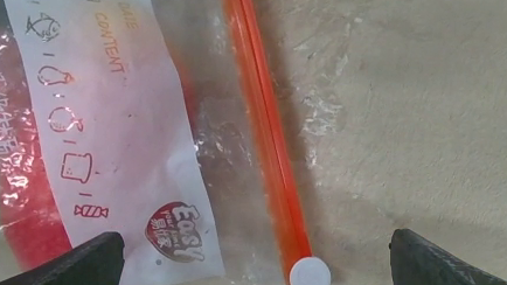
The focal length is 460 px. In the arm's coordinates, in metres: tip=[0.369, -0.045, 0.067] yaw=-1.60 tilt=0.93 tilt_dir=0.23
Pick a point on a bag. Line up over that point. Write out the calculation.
Bag: at (83, 108)
Where the gripper would land: (282, 232)
Gap right in the picture ≈ -0.058 m
Gap up in the picture ≈ 0.045 m
Picture right, in the arm's axes = (cos(yaw), sin(yaw)) = (cos(-1.60), sin(-1.60)) = (-0.029, -1.000)
Picture up, in the arm's axes = (-sin(yaw), cos(yaw)) = (1.000, -0.029)
Move = gap right × picture right + gap up × picture up = -0.058 × (-0.029, -1.000) + 0.045 × (1.000, -0.029) = (0.047, 0.057) m
Goal = tip + move = (0.369, -0.045) + (0.047, 0.057) = (0.416, 0.012) m
Distance to move = √(0.047² + 0.057²) = 0.074 m
Lined up before the move (within 0.02 m)? 0.074 ≥ 0.02, so no
